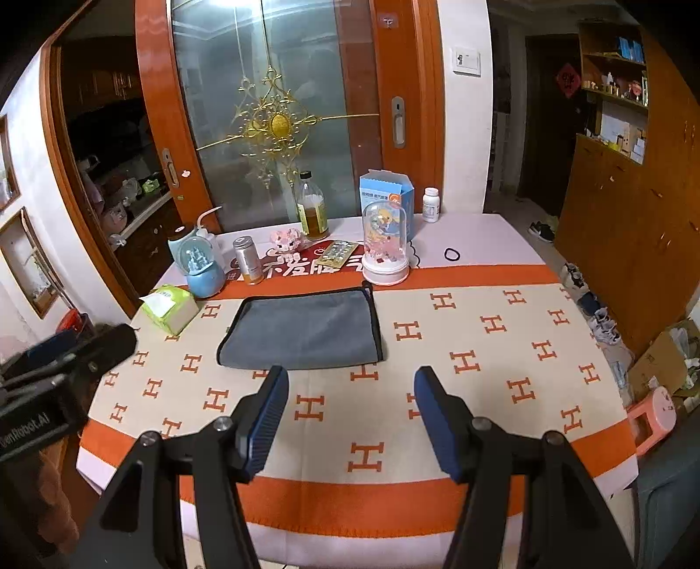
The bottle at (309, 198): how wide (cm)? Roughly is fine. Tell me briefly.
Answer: 7 cm, roughly.
